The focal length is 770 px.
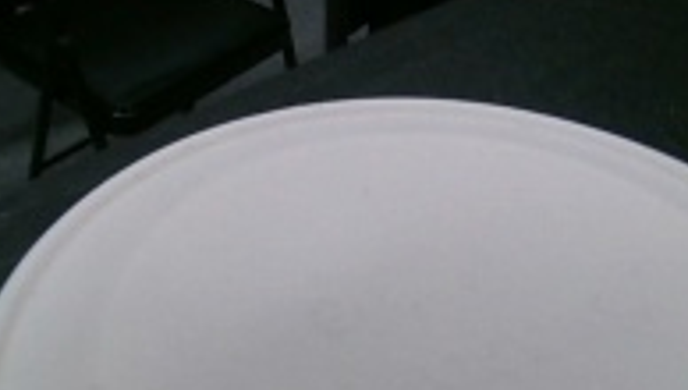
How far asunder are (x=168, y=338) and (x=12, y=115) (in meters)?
1.993

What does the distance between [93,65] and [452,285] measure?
1.212m

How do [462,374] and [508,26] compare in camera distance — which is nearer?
[462,374]

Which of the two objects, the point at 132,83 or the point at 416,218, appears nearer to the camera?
the point at 416,218

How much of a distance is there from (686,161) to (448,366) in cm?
25.5

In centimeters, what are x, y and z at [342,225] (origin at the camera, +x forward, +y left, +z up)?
(8.9, 0.0, -0.4)

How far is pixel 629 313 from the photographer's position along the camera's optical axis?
0.267 feet

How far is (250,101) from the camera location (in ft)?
1.093

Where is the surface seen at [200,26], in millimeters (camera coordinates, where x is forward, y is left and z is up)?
(1316, 244, 282)

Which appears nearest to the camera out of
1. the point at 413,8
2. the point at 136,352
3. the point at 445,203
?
the point at 136,352

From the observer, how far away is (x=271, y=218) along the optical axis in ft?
0.294

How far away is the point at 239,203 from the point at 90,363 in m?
0.028

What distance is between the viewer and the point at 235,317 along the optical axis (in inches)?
3.06

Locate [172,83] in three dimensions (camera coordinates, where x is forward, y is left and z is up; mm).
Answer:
(1202, 268, 172)

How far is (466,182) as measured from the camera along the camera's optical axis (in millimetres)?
97

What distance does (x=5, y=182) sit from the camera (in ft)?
5.481

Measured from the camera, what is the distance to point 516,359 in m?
0.076

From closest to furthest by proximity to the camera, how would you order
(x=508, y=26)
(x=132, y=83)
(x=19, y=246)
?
(x=19, y=246) < (x=508, y=26) < (x=132, y=83)

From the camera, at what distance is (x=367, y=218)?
0.090m

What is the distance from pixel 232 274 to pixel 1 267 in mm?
199

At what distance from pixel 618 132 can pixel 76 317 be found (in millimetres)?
275

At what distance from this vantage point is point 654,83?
34.3 cm

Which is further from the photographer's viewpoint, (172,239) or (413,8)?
(413,8)
